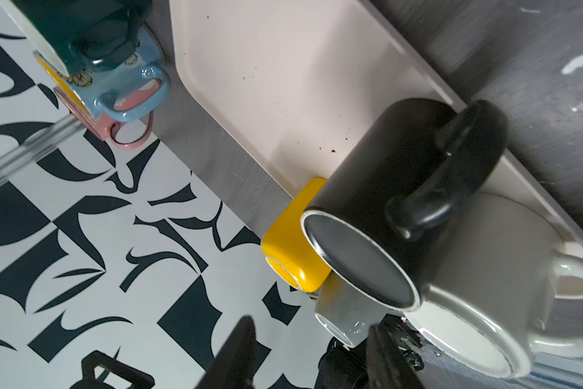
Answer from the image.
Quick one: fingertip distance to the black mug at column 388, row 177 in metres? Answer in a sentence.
The straight-line distance between the gripper tips and the black mug at column 388, row 177 is 0.085 meters.
